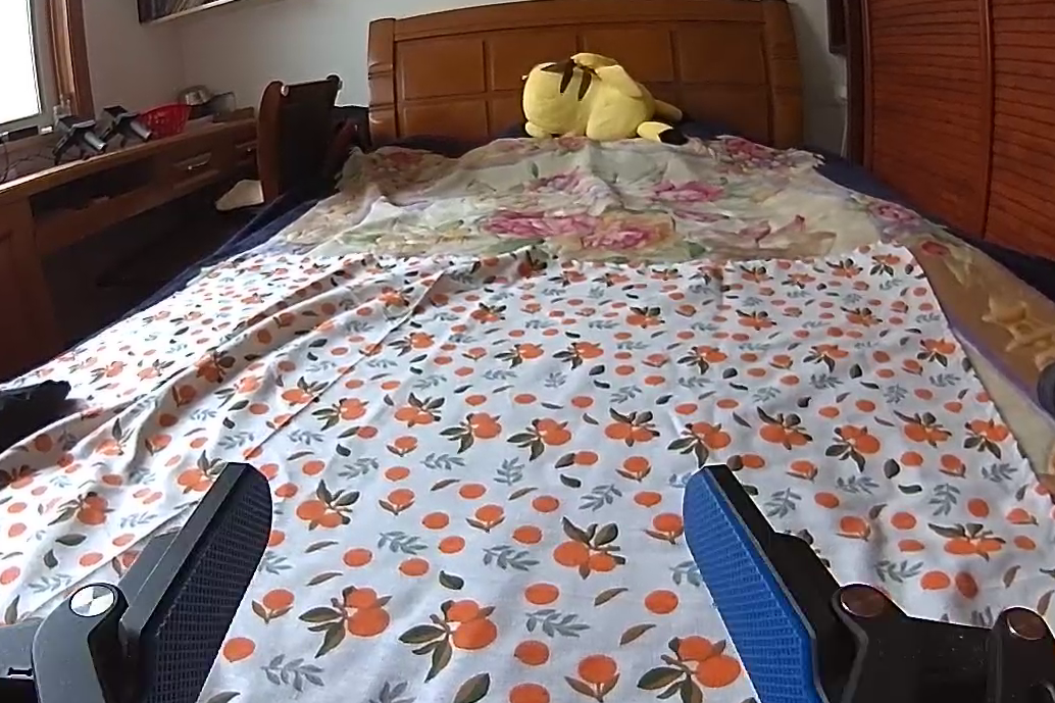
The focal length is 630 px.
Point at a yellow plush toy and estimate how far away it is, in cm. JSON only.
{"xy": [586, 96], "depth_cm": 172.5}
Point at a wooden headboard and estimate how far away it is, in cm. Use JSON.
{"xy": [722, 59], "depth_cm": 181.0}
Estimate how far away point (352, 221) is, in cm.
135.1
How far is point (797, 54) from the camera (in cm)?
175.5
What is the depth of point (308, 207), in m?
1.441
